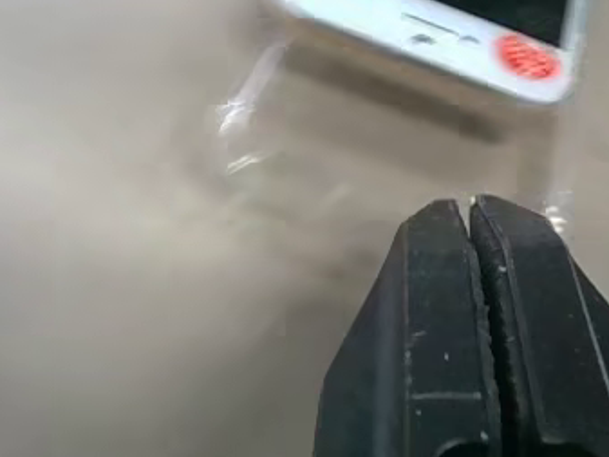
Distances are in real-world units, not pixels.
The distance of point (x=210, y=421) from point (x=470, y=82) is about 69 millimeters.
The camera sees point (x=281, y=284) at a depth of 110 millimeters.
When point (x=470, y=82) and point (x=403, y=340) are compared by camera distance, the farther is point (x=470, y=82).
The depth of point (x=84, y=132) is 121 millimeters.
